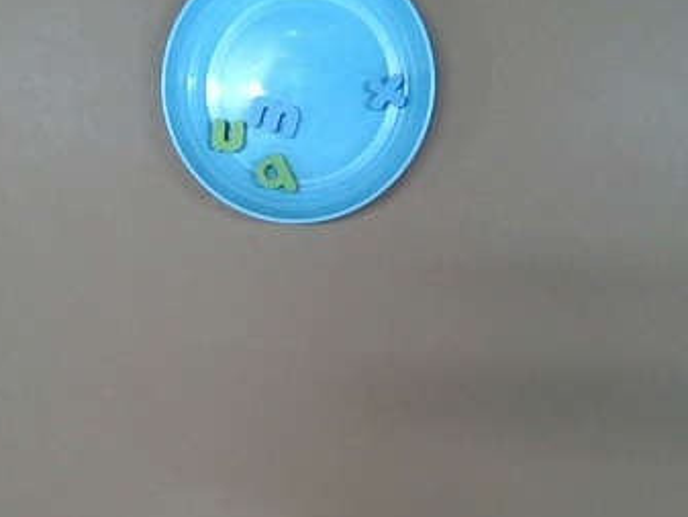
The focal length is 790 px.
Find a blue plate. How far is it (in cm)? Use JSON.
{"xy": [299, 11], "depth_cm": 58.3}
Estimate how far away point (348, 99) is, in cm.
59.2
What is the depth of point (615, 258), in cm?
60.1
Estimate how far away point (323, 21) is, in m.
0.583
